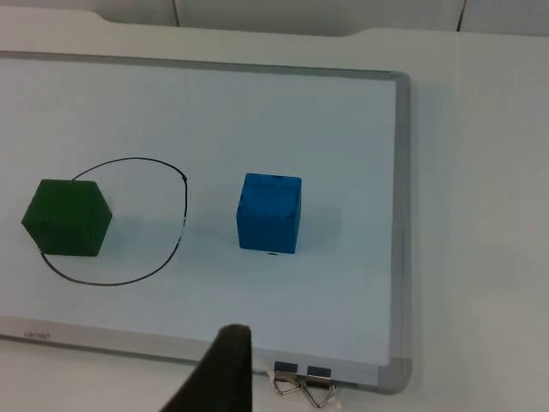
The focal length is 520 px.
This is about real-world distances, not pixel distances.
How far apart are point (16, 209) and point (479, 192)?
0.46m

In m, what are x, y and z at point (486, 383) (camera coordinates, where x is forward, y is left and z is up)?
(0.393, -0.159, -0.121)

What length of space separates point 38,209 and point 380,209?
308mm

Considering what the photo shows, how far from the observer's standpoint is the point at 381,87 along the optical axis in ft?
2.03

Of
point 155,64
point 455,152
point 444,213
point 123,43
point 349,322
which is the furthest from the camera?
point 123,43

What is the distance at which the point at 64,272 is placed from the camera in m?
0.47

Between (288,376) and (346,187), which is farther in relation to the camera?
(346,187)

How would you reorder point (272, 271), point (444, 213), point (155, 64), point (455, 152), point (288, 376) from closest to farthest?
point (288, 376), point (272, 271), point (444, 213), point (455, 152), point (155, 64)

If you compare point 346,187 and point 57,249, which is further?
point 346,187

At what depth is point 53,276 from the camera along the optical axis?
1.536 ft

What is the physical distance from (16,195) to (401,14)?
0.53 metres

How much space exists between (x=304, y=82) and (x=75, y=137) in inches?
10.75

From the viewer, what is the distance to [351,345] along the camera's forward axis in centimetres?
41.2

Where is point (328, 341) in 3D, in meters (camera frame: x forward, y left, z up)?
(0.415, -0.044, -0.095)

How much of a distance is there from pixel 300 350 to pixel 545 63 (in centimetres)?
49.1

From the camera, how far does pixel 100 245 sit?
1.588 ft

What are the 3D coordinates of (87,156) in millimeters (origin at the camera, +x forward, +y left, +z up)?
(566, 200, 69)

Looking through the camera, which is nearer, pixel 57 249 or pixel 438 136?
pixel 57 249

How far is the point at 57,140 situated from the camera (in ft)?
1.92

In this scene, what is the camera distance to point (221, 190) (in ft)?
1.72

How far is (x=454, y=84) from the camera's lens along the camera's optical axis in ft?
2.06

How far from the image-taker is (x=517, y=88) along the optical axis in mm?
616

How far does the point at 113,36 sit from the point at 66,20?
0.09 meters
